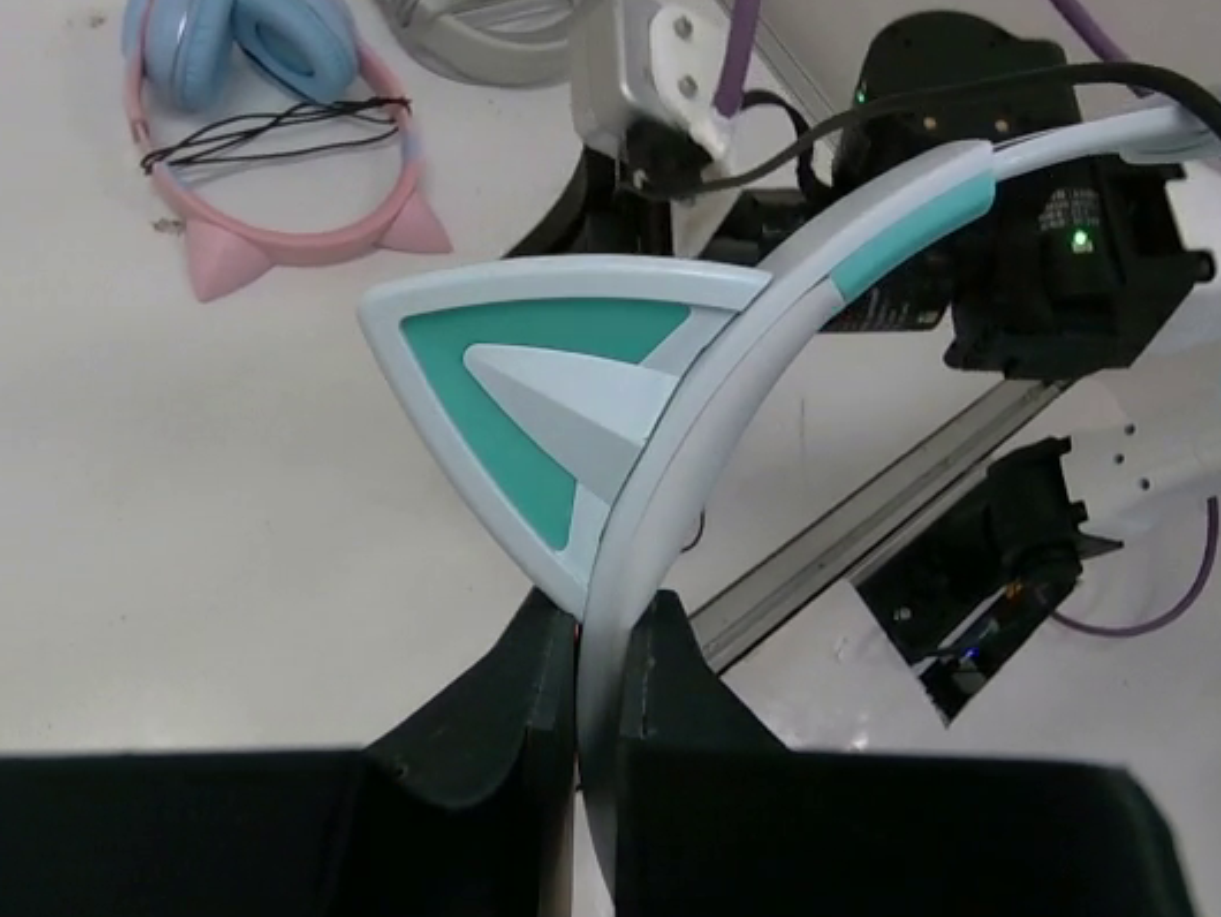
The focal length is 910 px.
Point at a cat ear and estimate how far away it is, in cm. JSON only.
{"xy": [224, 261], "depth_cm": 55.2}
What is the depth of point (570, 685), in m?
0.105
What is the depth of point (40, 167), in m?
0.545
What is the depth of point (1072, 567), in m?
0.587
